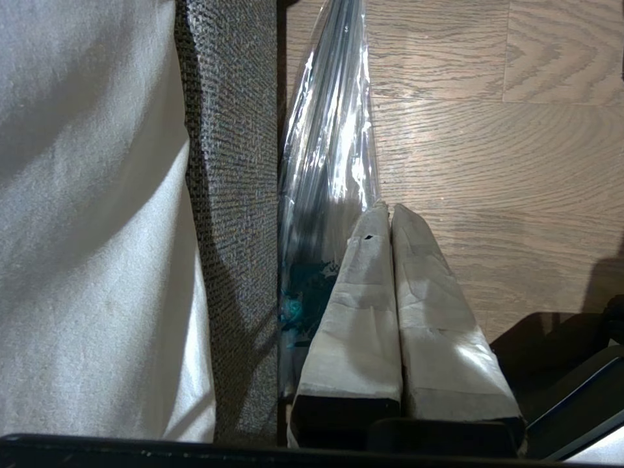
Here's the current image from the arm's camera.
The distance from the camera to the spot at (175, 275) comes out to 7.4 inches.
The camera depth at the spot at (562, 335) is 20.7 inches.
In this photo, of the spot at (199, 351) and the spot at (113, 372), the one closer to the camera is the spot at (113, 372).
Checking the spot at (106, 363) against the spot at (593, 264), the one with less depth is the spot at (106, 363).
Looking through the camera, the spot at (38, 139) is about 4.5 inches away.
